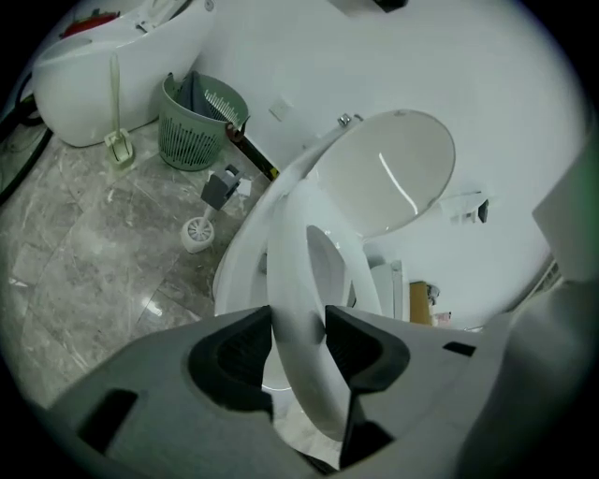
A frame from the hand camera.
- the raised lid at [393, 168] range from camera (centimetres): 33
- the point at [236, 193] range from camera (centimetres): 69
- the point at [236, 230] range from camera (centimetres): 64
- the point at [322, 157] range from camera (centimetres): 34
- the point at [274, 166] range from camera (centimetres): 80
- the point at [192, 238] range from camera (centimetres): 42
